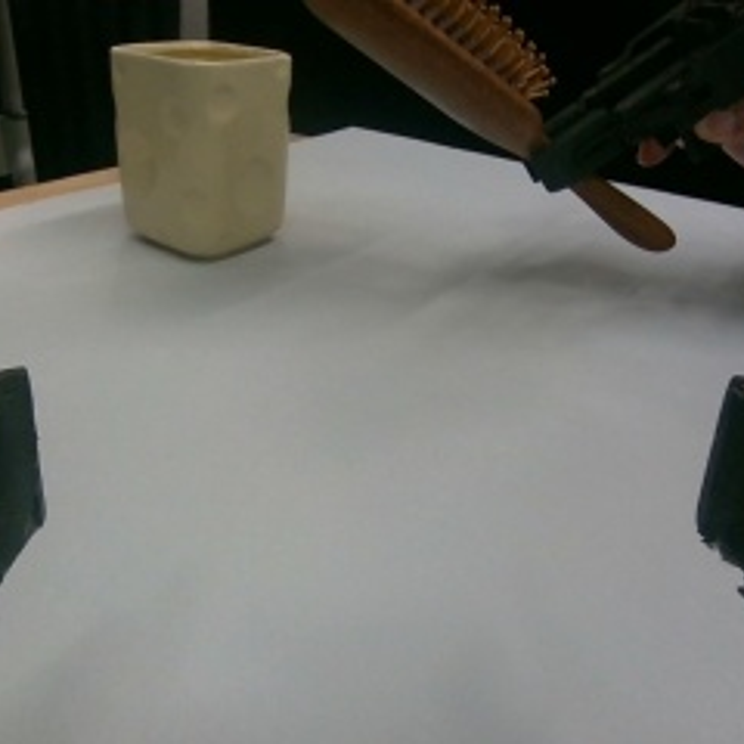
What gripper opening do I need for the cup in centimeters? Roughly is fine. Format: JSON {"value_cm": 10}
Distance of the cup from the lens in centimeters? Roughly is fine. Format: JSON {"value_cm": 34}
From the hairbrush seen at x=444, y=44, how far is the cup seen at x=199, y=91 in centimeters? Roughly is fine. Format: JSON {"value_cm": 12}
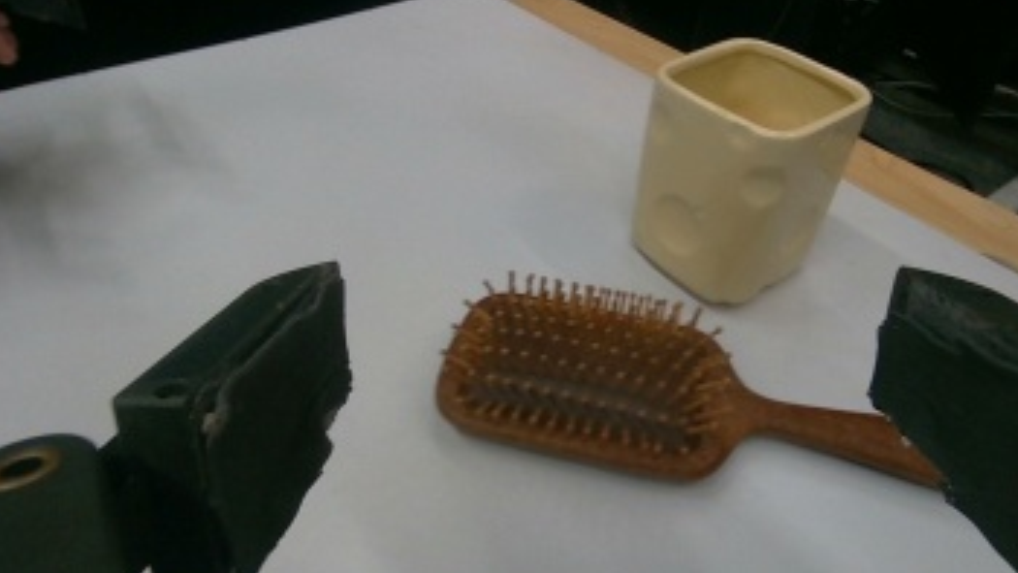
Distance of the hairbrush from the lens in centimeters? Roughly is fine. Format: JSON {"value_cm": 27}
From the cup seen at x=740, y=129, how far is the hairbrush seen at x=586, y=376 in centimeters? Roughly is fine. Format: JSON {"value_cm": 12}
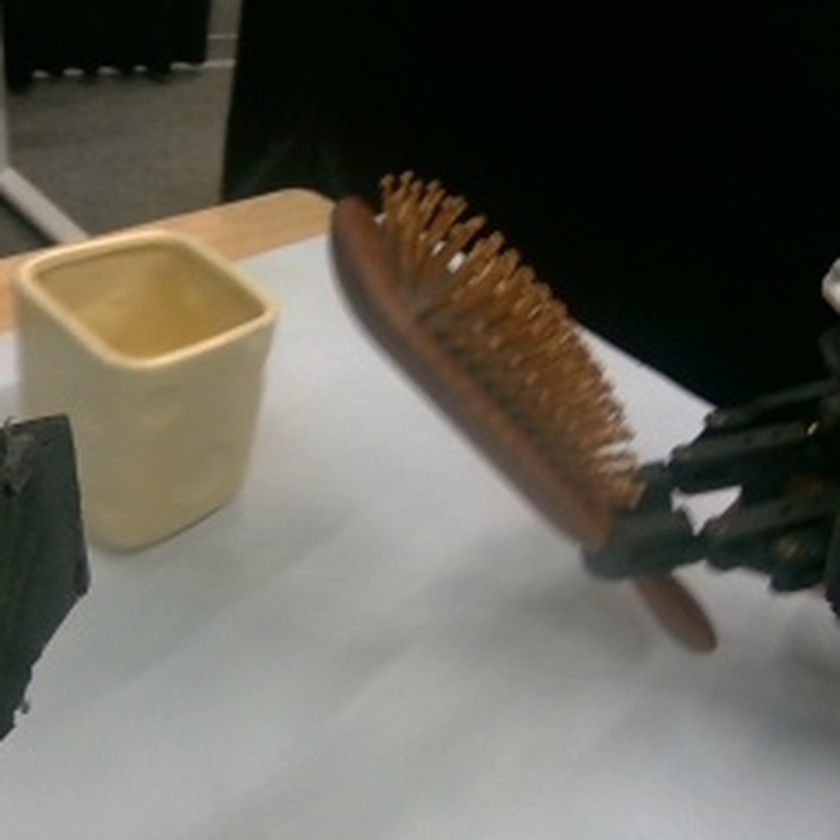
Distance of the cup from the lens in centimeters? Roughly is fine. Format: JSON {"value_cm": 35}
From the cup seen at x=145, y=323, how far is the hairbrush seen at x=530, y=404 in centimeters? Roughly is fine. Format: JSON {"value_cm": 21}
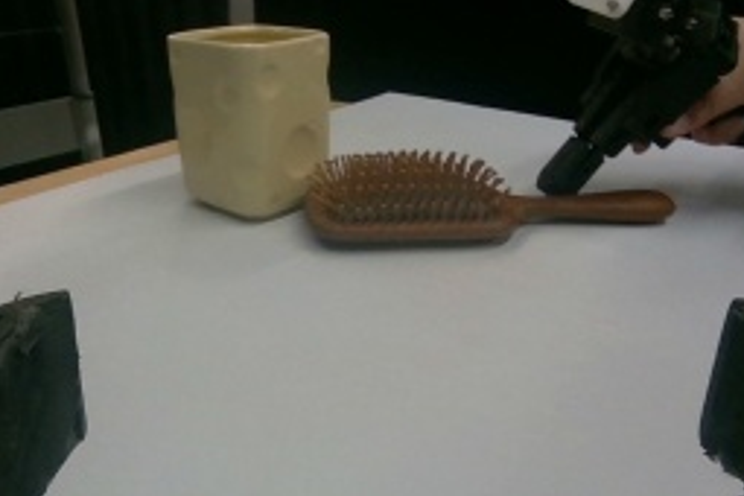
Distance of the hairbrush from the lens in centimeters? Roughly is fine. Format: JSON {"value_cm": 37}
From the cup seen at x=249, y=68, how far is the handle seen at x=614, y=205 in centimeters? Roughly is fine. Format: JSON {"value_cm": 25}
